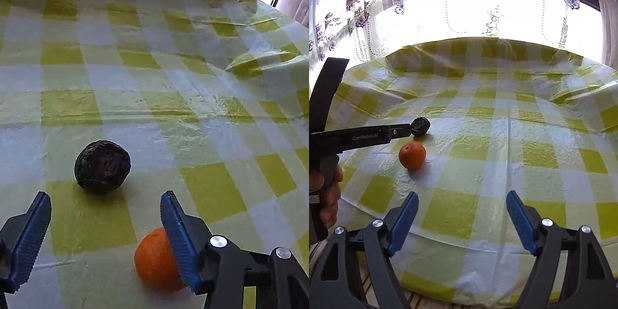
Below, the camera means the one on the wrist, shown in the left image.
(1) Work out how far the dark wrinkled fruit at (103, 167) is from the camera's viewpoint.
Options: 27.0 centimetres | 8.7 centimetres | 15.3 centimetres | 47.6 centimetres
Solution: 15.3 centimetres
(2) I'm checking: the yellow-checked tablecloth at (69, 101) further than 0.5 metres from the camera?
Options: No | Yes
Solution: No
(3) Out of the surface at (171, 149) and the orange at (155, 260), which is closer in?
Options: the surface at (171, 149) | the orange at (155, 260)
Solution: the orange at (155, 260)
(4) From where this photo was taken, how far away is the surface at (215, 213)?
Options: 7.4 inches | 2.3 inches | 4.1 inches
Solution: 7.4 inches
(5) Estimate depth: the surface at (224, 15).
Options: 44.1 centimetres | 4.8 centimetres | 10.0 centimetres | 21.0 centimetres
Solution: 44.1 centimetres
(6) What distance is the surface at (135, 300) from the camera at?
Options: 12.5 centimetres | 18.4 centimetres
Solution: 12.5 centimetres
